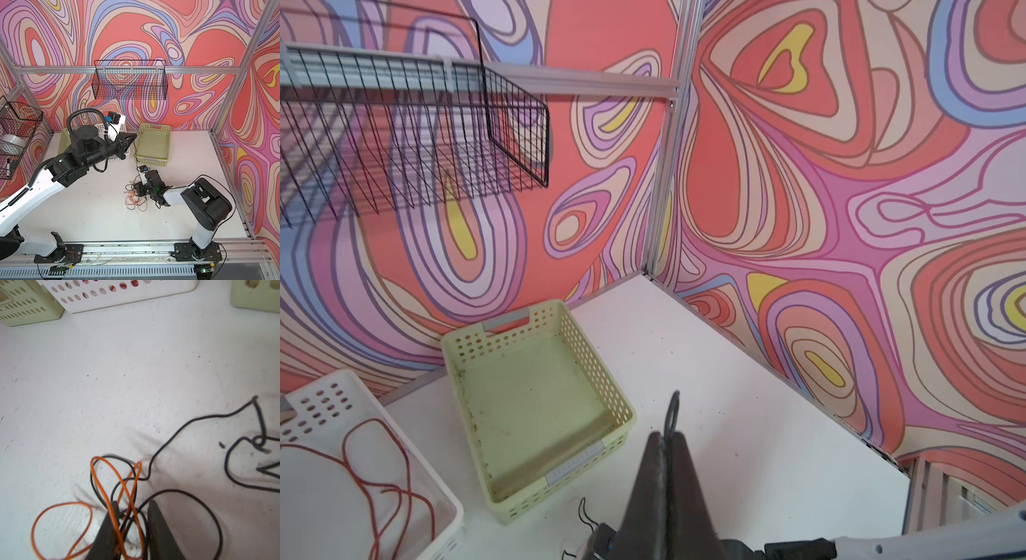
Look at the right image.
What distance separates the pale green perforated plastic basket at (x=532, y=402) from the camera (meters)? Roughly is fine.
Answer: The pale green perforated plastic basket at (x=532, y=402) sits about 0.56 meters away.
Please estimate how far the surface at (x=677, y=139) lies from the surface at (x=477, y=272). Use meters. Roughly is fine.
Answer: It comes to 0.51 meters.
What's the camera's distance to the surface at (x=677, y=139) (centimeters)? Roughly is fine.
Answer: It's 74 centimeters away.
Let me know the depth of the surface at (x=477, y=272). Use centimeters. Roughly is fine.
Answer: Its depth is about 58 centimeters.
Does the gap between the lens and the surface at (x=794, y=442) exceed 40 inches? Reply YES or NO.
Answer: NO
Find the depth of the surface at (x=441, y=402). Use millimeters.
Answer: Somewhere near 544 millimeters.
